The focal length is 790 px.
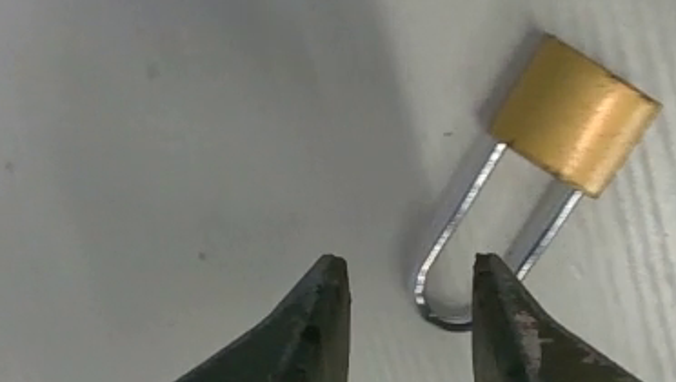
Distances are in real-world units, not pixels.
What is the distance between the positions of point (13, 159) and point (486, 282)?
12.7 cm

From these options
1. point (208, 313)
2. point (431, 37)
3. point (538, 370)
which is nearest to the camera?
point (538, 370)

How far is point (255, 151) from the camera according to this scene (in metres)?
0.191

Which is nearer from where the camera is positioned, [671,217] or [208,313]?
[671,217]

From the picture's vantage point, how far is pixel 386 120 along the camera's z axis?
18.6 cm

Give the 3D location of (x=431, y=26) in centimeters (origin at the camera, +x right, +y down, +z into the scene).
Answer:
(2.2, -3.8, 18.0)

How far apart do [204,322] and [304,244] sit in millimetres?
33

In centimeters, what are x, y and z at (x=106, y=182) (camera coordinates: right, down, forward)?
(-5.6, -0.2, 19.8)

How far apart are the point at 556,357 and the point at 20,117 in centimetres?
15.1

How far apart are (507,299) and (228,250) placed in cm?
9.6

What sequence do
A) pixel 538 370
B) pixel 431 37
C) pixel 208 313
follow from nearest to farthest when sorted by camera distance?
pixel 538 370 < pixel 431 37 < pixel 208 313

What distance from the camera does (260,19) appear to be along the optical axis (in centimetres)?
18.5

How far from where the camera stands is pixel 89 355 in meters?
0.208

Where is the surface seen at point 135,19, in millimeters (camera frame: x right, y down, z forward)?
(-47, -40, 189)

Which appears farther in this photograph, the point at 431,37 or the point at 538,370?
the point at 431,37

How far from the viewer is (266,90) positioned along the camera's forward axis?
0.617 feet

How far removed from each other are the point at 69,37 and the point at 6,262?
0.194ft

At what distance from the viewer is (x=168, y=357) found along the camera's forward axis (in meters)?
0.205

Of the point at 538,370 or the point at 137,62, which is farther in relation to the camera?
the point at 137,62

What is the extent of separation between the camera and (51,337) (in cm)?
20.8

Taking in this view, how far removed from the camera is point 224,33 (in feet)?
0.612

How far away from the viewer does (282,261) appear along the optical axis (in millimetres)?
196

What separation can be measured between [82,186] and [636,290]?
13.8 centimetres
